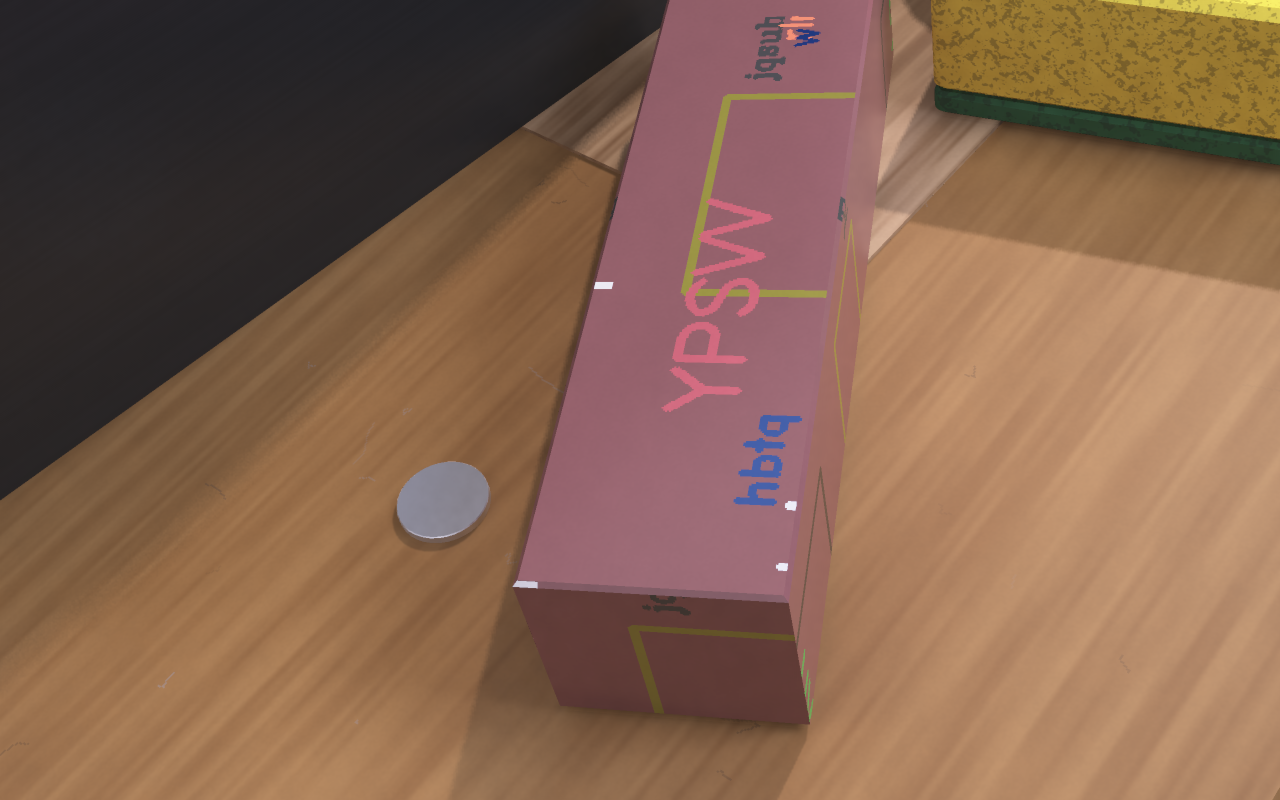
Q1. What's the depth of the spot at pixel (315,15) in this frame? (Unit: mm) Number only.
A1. 337

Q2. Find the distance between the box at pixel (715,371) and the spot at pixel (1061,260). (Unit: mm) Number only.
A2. 96

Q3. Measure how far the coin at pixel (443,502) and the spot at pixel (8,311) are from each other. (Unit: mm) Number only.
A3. 92

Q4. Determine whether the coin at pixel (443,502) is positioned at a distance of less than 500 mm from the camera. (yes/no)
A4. Yes

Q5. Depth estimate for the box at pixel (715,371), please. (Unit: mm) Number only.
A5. 282

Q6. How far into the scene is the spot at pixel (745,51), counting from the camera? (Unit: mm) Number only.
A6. 336

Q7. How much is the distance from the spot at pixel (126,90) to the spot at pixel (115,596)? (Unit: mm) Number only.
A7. 98

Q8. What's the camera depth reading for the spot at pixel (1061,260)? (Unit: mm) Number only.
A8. 339

